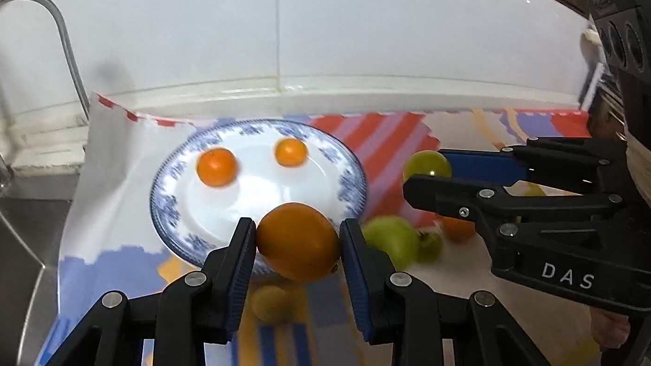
With a depth crop keeping only points farther than some threshold, which of the smaller orange seen at (291, 153) or the smooth orange fruit seen at (296, 241) could be kept while the other is removed?
A: the smooth orange fruit
B: the smaller orange
B
Reading the picture upward from its lower edge, which comes last, the smaller orange seen at (291, 153) or the smooth orange fruit seen at (296, 241)?
A: the smooth orange fruit
B: the smaller orange
B
Reading the photo as a north-up map, which of the smaller orange seen at (291, 153) or the smooth orange fruit seen at (296, 241) would you reach first when walking in from its southern edge?
A: the smaller orange
B: the smooth orange fruit
B
